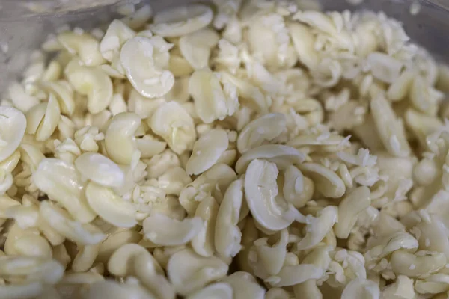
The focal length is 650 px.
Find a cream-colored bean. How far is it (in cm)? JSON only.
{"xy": [229, 222], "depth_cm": 12.9}
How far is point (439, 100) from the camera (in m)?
0.167
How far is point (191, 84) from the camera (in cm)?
15.0
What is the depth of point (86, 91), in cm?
14.9
